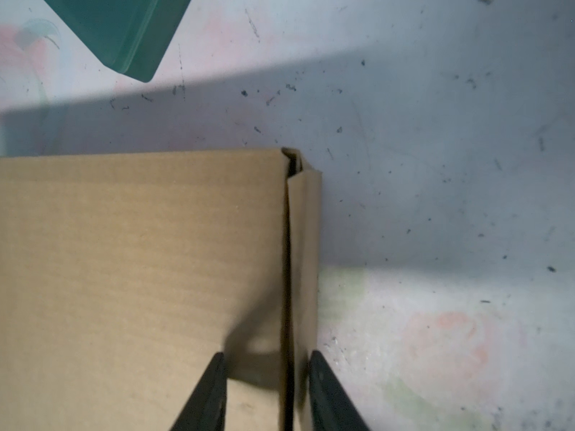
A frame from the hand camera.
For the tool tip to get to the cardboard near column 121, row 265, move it 0.063 m left, 0.024 m up and 0.028 m forward.
